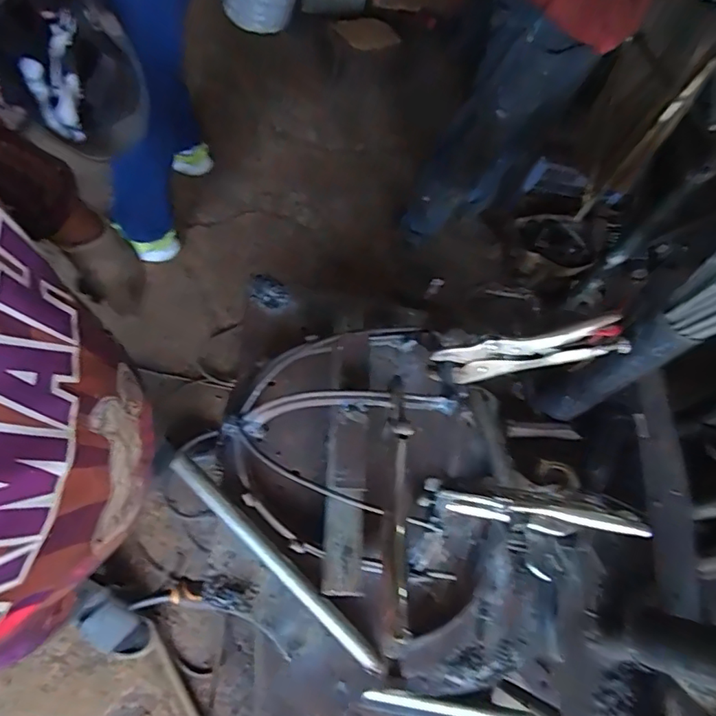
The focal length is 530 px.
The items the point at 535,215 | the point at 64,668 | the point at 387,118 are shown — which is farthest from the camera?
the point at 387,118

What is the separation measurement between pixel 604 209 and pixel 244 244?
133.6 cm

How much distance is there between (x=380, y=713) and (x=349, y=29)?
89.09 inches

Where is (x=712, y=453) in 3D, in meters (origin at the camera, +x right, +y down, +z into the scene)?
(0.423, 0.115, 0.631)

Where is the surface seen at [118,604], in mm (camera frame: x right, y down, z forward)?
(-482, 495, 1062)

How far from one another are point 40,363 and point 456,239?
1.549 meters

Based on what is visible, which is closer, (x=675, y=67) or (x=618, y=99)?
(x=675, y=67)

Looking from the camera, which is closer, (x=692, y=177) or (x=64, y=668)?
(x=64, y=668)

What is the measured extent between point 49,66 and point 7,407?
89.4cm

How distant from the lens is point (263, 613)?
449 mm

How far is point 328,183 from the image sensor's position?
183.0cm

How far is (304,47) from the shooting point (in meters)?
2.084

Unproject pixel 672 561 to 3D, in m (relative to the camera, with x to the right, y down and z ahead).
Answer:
(0.333, 0.215, 0.559)

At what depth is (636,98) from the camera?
1.328 meters

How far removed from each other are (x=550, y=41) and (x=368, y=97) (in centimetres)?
106.8

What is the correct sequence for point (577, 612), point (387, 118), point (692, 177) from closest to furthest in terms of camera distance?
point (577, 612), point (692, 177), point (387, 118)

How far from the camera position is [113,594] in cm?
108.1

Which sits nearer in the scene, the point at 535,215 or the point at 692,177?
the point at 692,177

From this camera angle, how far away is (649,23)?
1.165m

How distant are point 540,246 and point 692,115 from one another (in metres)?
0.620

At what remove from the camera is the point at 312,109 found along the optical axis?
1987mm

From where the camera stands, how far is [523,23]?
3.460 feet

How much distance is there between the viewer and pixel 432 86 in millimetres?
2038
